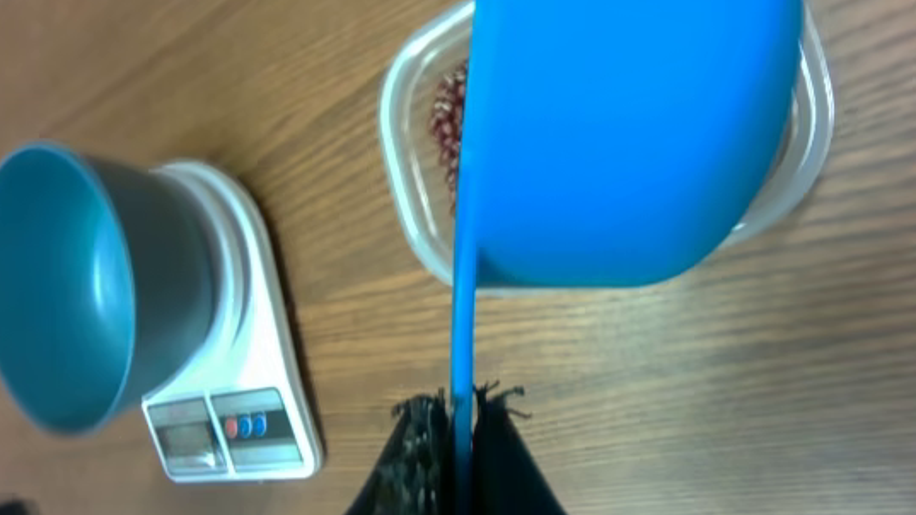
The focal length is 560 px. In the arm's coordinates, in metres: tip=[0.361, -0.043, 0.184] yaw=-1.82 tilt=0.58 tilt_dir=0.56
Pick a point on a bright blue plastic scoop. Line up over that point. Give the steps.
Bright blue plastic scoop: at (630, 91)
Where the gripper would land: (640, 283)
Offset right in the picture ≈ 0.026 m
Offset up in the picture ≈ 0.054 m
Picture right, in the arm's axes = (cos(yaw), sin(yaw)) = (cos(-1.82), sin(-1.82)) = (-0.247, -0.969)
Picture up, in the arm's axes = (-sin(yaw), cos(yaw)) = (0.969, -0.247)
Move = offset right · picture right + offset up · picture up = 0.026 · (-0.247, -0.969) + 0.054 · (0.969, -0.247) = (0.046, -0.039) m
Goal = tip + move = (0.361, -0.043) + (0.046, -0.039) = (0.407, -0.082) m
Length of the move = √(0.046² + (-0.039)²) = 0.060 m
Lined up before moving (within 0.02 m)? 0.060 ≥ 0.02, so no
